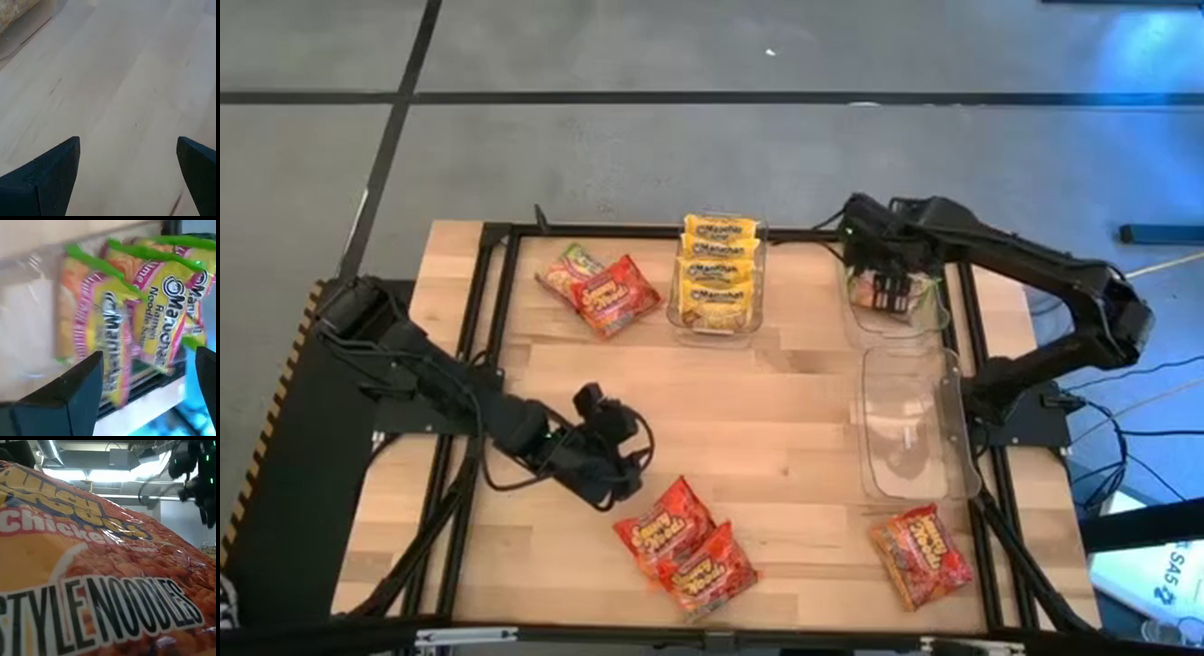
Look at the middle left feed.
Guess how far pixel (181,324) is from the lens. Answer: 18.6 centimeters.
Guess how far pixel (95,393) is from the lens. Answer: 8.3 centimeters.
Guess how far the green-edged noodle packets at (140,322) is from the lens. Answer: 19.4 centimeters.
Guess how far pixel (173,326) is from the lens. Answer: 18.5 centimeters.
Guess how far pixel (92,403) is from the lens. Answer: 7.9 centimeters.
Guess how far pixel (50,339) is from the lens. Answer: 24.8 centimeters.
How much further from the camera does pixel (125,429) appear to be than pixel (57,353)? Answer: 8.1 centimeters.
